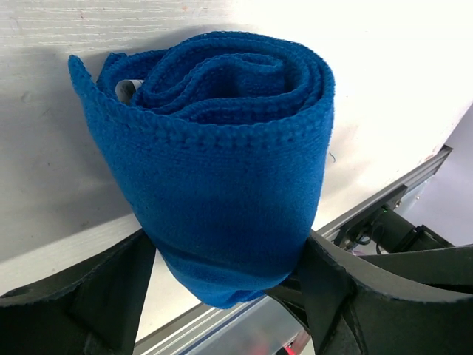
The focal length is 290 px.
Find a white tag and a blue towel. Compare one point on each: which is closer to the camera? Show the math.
White tag: pixel (126, 88), depth ≈ 10.4 cm
Blue towel: pixel (214, 151), depth ≈ 7.4 cm
Comparison: 7.4 < 10.4
Closer to the camera: blue towel
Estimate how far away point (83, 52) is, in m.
0.098
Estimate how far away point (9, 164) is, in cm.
10.4
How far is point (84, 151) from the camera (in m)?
0.119
